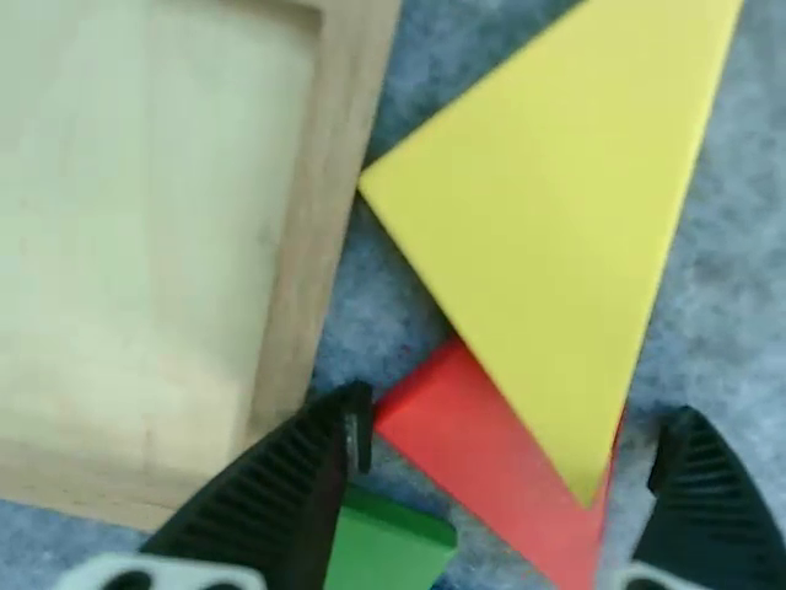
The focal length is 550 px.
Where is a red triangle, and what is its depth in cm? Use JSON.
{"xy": [446, 417], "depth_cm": 10.6}
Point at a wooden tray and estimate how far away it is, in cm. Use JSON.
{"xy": [184, 138], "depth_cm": 8.9}
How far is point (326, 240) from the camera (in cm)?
8.9
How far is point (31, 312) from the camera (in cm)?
10.5
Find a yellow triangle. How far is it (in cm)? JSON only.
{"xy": [531, 202], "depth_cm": 8.3}
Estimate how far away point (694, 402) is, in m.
0.11
